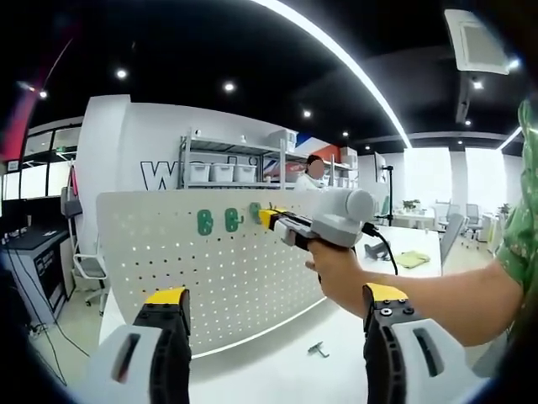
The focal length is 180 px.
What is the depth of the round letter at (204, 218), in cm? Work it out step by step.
Real span ≈ 4.4 cm
Opposite edges: (204, 209), (206, 235)
Span in the image = √((206 - 204)² + (235 - 209)²) = 26 px
Distance = focal length × real span / span in the image = 180 × 4.4 / 26 = 30.5 cm
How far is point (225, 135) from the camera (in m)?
2.774
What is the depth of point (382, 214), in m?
1.925
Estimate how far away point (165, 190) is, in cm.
24.3
